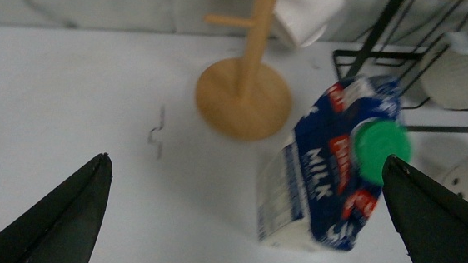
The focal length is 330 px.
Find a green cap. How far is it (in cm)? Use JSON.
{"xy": [380, 140], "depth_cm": 18.3}
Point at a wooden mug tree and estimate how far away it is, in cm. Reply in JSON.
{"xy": [242, 98], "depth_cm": 41.6}
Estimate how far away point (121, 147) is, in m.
0.390
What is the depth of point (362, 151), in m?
0.184
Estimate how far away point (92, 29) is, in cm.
49.3
